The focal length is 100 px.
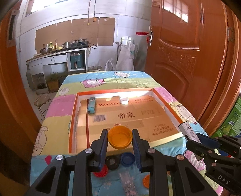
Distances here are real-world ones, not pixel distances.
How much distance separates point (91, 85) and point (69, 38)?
6.053ft

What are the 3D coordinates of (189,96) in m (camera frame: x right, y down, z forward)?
(0.481, -0.019, 0.565)

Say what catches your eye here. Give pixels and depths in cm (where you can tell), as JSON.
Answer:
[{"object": "orange cap", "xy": [120, 137], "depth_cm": 11.0}, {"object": "red cap", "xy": [101, 171]}, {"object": "orange-rimmed tray", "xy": [74, 106], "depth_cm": 26.2}]

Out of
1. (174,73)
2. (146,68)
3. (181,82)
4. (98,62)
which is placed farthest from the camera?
(98,62)

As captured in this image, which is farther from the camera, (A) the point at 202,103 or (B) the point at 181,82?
(B) the point at 181,82

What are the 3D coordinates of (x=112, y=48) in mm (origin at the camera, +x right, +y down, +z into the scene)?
(-167, -1056, 1896)

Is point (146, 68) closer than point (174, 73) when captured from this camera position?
No

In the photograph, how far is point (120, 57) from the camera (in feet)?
5.021

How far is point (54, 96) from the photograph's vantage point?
57.47 inches

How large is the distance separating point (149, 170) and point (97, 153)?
47 millimetres

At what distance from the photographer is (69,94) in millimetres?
373

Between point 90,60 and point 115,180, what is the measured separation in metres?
2.070

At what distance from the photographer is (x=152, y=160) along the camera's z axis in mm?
66

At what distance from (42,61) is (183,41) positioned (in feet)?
6.321

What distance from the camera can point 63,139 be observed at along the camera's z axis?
0.198 m

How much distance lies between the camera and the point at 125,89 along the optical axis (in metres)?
0.366

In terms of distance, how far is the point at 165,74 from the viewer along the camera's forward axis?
2.591 feet

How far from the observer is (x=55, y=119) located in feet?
0.804
